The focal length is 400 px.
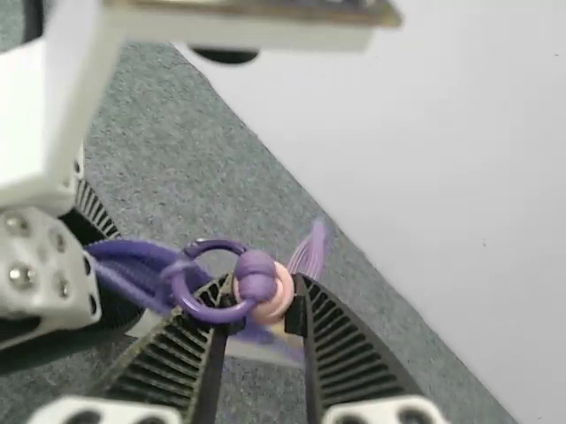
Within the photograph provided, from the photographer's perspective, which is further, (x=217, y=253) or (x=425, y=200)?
(x=425, y=200)

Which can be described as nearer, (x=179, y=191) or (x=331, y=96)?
(x=179, y=191)

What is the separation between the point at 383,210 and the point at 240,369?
260 millimetres

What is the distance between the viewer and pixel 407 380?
8.0cm

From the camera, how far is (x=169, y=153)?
0.41 metres

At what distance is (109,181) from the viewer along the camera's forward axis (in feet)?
1.16

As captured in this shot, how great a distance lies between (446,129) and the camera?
0.41 metres

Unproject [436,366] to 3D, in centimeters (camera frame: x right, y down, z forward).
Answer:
(16.8, 17.8, 46.4)

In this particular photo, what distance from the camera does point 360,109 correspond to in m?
0.45

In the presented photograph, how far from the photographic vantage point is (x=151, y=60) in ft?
1.50

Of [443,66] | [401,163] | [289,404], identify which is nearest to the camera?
[289,404]

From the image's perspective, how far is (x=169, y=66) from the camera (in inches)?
18.47

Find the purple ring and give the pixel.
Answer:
(208,284)

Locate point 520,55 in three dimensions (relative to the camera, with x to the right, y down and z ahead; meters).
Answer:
(0.204, -0.141, 0.357)

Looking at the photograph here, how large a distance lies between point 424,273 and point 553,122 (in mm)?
221

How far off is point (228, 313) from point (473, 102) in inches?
14.75

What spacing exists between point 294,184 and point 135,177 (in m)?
0.19

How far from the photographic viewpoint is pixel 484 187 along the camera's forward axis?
418 mm
